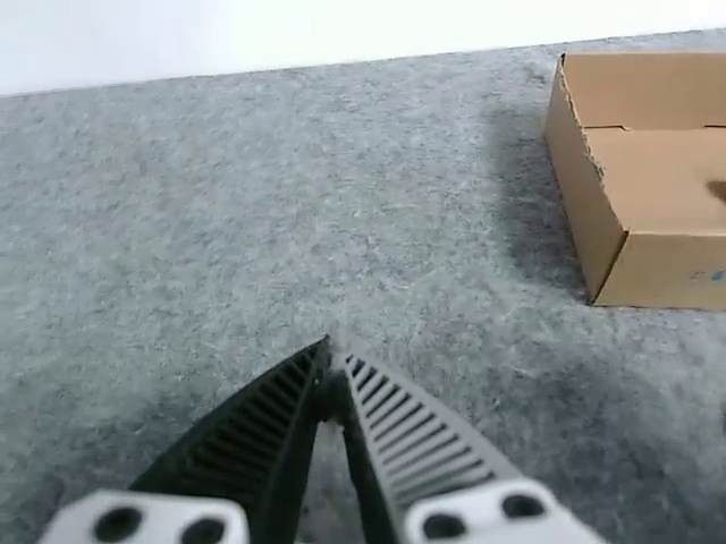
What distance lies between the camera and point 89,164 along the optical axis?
35.4cm

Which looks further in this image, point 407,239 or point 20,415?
point 407,239

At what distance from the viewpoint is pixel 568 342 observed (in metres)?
0.23

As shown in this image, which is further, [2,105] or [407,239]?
[2,105]

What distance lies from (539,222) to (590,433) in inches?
4.84

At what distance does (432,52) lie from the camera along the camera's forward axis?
424mm

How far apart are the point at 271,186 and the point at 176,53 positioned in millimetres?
177

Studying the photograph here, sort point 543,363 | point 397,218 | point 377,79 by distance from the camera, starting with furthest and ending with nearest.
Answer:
1. point 377,79
2. point 397,218
3. point 543,363

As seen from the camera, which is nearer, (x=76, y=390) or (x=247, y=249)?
(x=76, y=390)

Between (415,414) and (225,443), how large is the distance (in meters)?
0.04

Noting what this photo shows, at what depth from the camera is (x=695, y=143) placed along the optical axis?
0.32 m

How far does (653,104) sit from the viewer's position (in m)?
0.32

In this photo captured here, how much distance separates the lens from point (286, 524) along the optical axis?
0.09 metres

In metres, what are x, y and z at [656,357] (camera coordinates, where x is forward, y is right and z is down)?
(0.225, 0.129, 0.038)

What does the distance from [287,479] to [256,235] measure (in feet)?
0.71

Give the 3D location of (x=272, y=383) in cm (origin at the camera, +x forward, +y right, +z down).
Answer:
(10.9, -1.9, 2.4)

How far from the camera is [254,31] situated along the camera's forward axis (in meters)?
0.40

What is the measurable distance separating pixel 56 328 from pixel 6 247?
8.4cm

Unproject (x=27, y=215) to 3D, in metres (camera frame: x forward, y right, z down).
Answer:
(0.323, -0.211, -0.035)

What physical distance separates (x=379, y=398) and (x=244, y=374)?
141 mm

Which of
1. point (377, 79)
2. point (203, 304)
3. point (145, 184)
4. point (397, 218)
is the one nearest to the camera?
point (203, 304)

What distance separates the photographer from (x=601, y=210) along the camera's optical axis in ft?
0.76

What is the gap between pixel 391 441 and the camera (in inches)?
3.70
